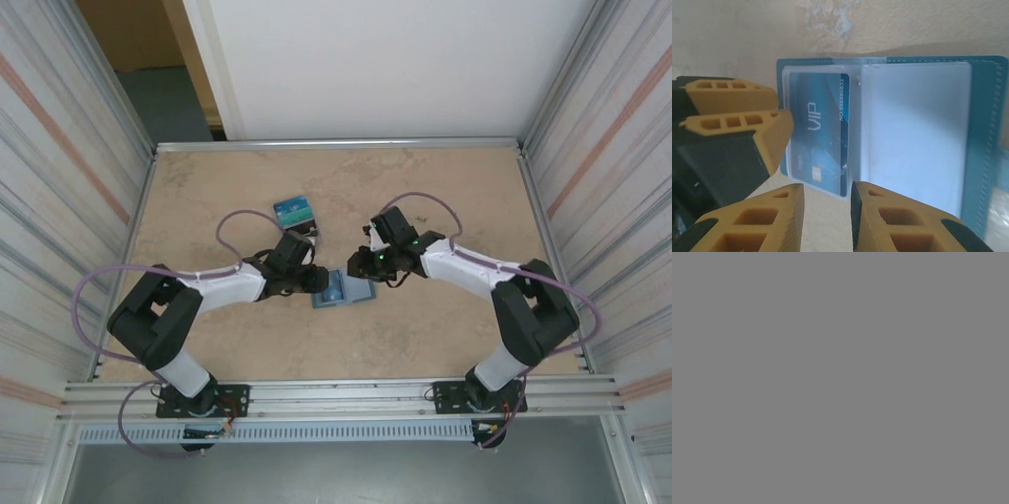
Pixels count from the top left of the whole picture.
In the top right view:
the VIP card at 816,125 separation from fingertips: 77 mm
